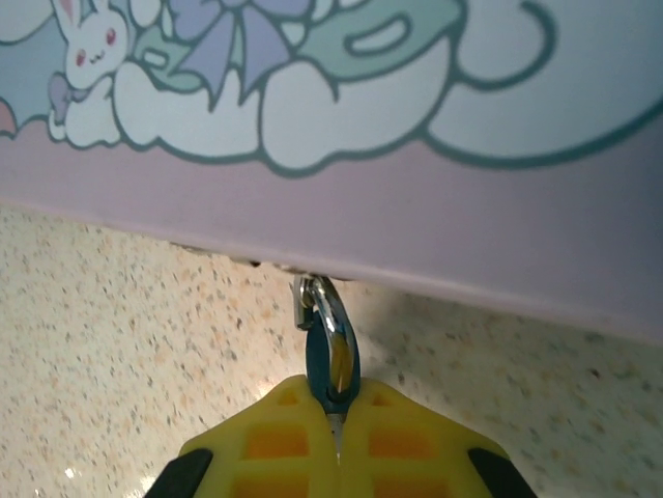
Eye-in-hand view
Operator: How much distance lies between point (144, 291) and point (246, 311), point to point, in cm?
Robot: about 5.3 centimeters
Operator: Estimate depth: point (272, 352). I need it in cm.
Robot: about 13.5 centimeters
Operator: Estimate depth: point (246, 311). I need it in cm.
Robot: about 14.1 centimeters
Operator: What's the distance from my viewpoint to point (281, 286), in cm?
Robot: about 13.4 centimeters
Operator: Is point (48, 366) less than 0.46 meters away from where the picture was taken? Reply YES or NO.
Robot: YES
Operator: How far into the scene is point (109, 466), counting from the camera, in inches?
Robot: about 6.8 inches
